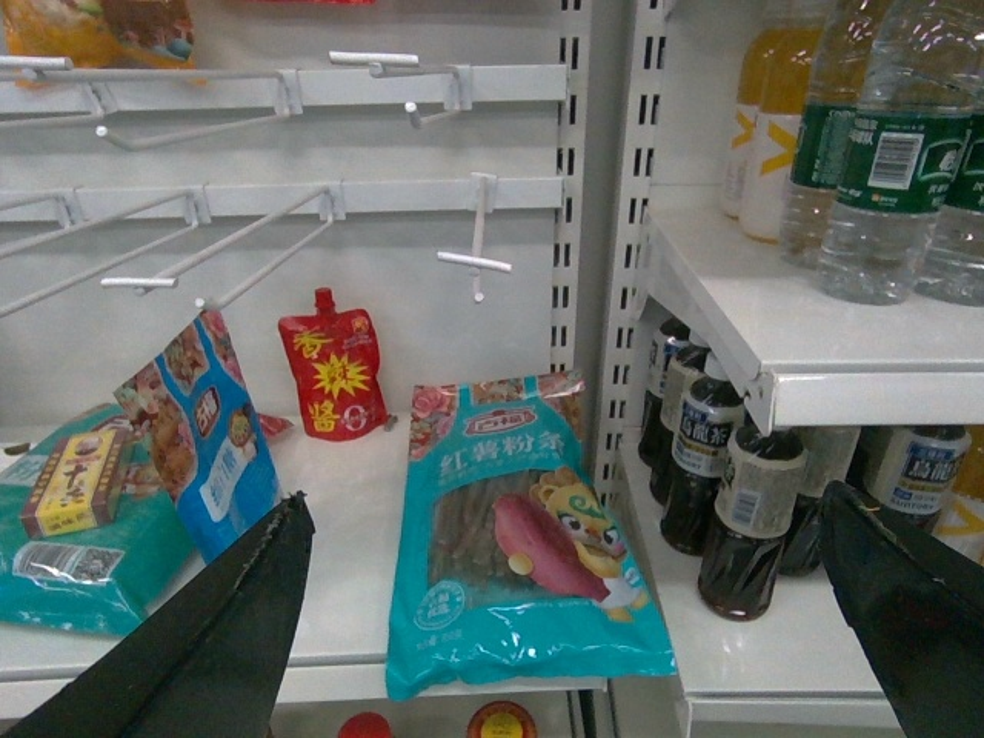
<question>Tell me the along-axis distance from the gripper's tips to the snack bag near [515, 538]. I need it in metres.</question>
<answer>0.287 m</answer>
